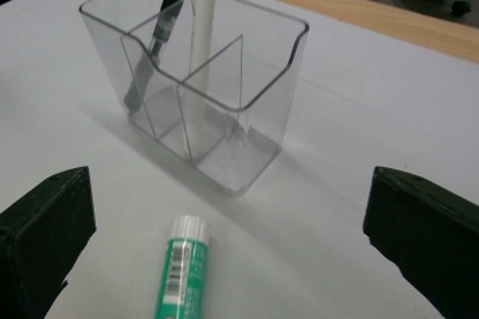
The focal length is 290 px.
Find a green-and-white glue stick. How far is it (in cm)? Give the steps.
Position in the image: (182, 272)
Edges: (164, 266), (205, 270)
Span in pixels = √((205 - 164)² + (270 - 266)²) = 41 px
Physical span ≈ 2.3 cm
Depth = focal length × physical span / span in pixels = 290 × 2.3 / 41 = 16.3 cm
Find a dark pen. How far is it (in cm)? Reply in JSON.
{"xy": [148, 57], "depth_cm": 15.8}
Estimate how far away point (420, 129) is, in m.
0.227
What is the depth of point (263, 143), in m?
0.181
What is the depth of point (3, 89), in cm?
30.6
